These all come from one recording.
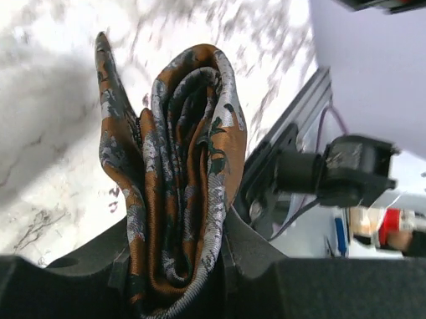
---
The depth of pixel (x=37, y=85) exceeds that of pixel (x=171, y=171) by 85mm.
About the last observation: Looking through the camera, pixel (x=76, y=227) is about 224mm away.
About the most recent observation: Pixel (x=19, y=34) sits 185mm from the camera.
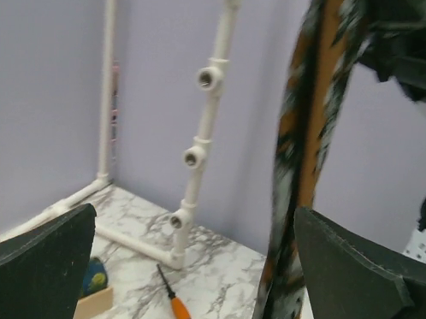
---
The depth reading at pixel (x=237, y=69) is 797mm.
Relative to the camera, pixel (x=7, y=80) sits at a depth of 687mm.
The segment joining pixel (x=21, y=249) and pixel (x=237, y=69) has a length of 752mm.
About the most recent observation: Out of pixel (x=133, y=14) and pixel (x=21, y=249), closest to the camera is pixel (x=21, y=249).
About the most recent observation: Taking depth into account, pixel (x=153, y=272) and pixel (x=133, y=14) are 654mm apart.
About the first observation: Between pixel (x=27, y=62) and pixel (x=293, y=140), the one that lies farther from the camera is pixel (x=293, y=140).
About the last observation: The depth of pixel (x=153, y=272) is 757mm.
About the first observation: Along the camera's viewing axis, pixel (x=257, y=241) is 91mm out.
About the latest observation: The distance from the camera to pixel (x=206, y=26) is 805mm.
